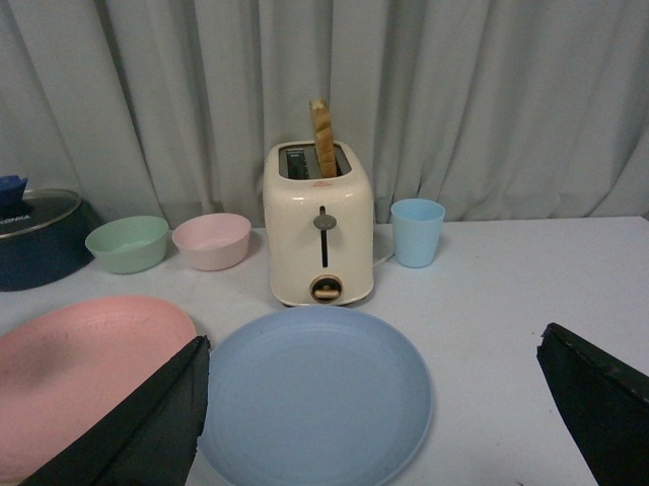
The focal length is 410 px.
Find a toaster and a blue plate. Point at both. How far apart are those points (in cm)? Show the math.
Toaster: pixel (318, 217), depth: about 43.1 cm
Blue plate: pixel (320, 392), depth: about 39.5 cm
Difference in the image plane: about 17.5 cm
Depth difference = 43.1 - 39.5 = 3.6 cm
Total distance = sqrt(difference in the image plane^2 + depth difference^2) = sqrt(17.5^2 + 3.6^2) = 17.9 cm
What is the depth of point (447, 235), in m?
0.679
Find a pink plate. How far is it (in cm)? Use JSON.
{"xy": [71, 363], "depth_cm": 43.3}
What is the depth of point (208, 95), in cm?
55.7
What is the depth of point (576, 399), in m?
0.085
